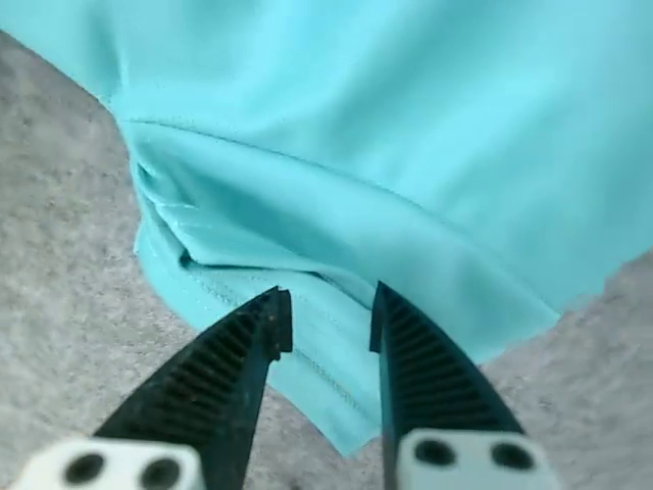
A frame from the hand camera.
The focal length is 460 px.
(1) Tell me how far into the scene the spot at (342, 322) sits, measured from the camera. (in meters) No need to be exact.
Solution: around 0.15 m
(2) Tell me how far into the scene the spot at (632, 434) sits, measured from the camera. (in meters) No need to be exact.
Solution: around 0.18 m
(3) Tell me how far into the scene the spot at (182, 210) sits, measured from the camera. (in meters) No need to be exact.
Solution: around 0.14 m
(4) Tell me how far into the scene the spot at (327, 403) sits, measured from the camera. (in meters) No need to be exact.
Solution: around 0.18 m
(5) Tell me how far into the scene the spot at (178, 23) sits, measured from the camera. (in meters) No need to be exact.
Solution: around 0.12 m
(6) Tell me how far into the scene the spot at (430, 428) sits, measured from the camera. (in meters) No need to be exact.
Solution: around 0.08 m
